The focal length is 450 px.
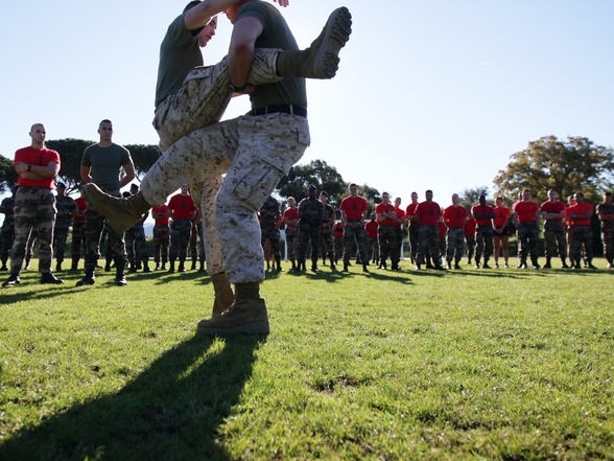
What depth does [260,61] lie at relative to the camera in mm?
3019

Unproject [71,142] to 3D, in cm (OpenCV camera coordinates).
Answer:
(-2643, -986, 4814)

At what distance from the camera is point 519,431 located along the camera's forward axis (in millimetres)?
1855

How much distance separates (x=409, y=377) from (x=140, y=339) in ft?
6.10

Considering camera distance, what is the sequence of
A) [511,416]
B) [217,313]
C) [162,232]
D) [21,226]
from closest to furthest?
1. [511,416]
2. [217,313]
3. [21,226]
4. [162,232]

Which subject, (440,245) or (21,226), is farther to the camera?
(440,245)

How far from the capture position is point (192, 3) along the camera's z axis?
349cm

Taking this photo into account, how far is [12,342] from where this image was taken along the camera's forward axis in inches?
114

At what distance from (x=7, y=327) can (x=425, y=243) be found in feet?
40.9

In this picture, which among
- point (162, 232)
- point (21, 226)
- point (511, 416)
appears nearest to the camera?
point (511, 416)

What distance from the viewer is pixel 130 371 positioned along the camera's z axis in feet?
8.01

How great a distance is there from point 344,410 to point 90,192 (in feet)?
8.81

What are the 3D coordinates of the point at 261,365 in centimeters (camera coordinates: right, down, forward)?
(-27, 75, 262)

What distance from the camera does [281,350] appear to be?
9.74 feet

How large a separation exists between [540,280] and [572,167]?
1634 inches

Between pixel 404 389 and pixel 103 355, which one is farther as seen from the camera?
pixel 103 355

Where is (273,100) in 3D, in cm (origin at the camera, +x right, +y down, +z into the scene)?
(-26, -97, 328)

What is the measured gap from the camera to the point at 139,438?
1.69m

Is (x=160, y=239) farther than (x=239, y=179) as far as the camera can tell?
Yes

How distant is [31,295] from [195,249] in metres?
8.83

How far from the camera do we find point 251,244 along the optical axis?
3354 millimetres

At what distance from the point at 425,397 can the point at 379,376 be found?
0.34m

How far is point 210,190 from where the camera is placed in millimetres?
4043
